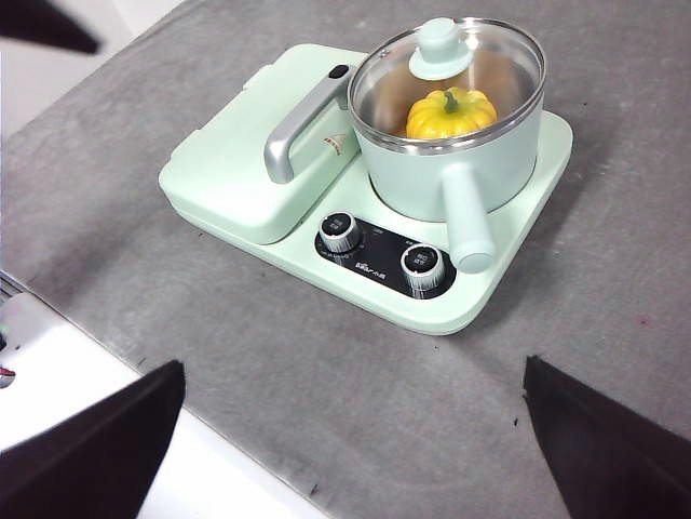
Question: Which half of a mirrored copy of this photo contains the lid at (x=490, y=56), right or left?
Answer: left

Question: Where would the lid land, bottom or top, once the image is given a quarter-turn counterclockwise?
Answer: top

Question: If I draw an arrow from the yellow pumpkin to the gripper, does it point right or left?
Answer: left

